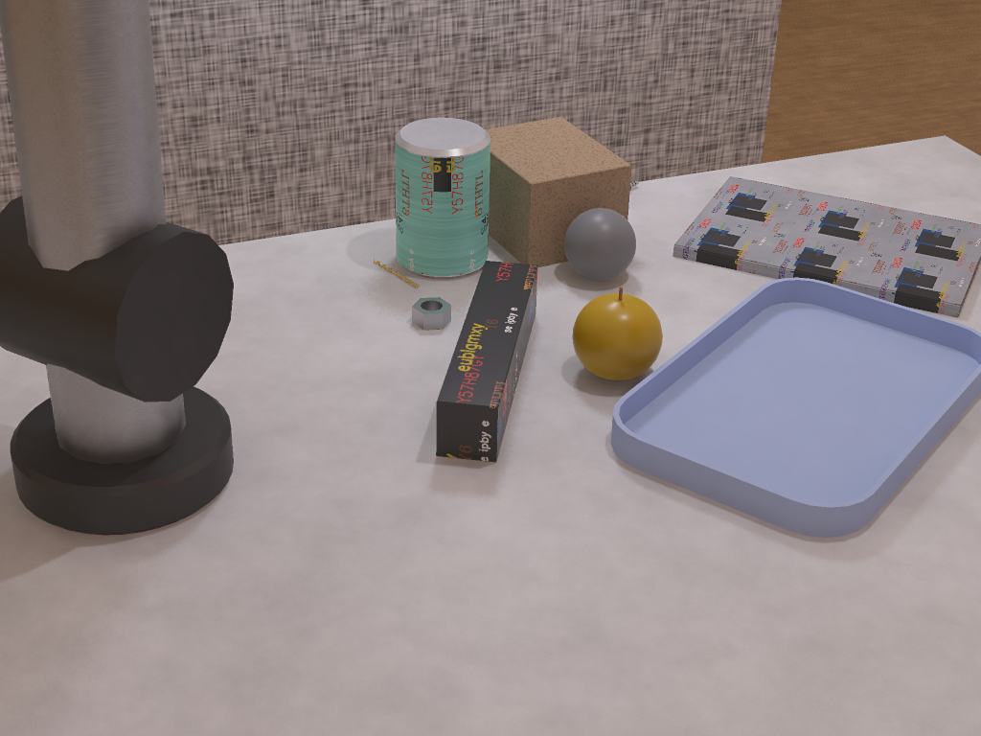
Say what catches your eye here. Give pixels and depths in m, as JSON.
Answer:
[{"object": "book", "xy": [836, 243], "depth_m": 1.236}, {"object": "nut", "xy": [431, 313], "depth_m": 1.112}]

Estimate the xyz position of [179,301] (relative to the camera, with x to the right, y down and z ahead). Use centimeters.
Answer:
(-17.8, -3.8, 85.8)

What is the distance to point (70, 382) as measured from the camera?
874 mm

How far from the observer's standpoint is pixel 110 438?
89.0 cm

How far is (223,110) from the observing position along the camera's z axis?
1.529m

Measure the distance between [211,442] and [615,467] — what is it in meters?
0.257

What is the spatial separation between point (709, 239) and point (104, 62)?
598 mm

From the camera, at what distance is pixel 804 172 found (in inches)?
54.79

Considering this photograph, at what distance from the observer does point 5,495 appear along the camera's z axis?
927 millimetres

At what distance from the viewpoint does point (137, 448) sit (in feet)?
2.947

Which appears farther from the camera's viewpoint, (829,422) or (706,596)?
(829,422)

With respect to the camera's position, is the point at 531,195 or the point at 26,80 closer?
the point at 26,80

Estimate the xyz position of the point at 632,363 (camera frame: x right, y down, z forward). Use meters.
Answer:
(0.098, -0.003, 1.033)

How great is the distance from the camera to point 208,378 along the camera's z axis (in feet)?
3.454

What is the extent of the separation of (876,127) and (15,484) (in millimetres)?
3193

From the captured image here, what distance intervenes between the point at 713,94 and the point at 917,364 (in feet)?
2.421

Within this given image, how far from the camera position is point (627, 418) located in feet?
3.313

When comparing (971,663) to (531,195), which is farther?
(531,195)
